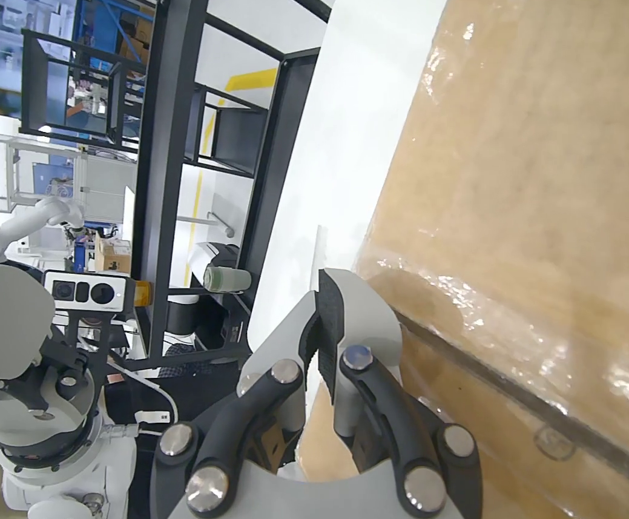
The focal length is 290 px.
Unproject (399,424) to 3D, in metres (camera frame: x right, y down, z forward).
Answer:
(0.020, 0.040, 0.067)

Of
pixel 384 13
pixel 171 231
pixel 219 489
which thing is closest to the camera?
pixel 219 489

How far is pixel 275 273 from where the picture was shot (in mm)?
499

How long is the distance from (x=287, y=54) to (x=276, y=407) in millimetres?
1023

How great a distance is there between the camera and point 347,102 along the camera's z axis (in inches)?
14.94

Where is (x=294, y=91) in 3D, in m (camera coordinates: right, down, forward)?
(-0.064, -0.471, 0.862)

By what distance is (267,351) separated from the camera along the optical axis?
0.097 metres

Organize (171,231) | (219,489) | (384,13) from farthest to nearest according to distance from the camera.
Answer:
(171,231) → (384,13) → (219,489)

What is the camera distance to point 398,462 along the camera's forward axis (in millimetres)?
63

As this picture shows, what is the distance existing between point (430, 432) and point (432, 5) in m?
0.379

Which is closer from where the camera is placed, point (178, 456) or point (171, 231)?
point (178, 456)

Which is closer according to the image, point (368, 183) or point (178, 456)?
point (178, 456)

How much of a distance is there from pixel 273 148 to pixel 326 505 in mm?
976

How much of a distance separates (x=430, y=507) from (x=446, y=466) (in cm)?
1.2

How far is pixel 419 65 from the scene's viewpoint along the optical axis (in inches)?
11.80

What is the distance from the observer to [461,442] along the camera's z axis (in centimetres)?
6.7

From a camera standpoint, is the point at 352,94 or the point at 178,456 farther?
the point at 352,94

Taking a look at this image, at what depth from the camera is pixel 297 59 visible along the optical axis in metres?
0.841

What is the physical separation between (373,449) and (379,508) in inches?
0.67

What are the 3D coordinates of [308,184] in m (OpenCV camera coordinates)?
(-0.013, -0.103, 0.438)

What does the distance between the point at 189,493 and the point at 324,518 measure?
0.029 m

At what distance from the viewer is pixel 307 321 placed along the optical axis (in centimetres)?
10.4

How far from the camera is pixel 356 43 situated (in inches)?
14.69
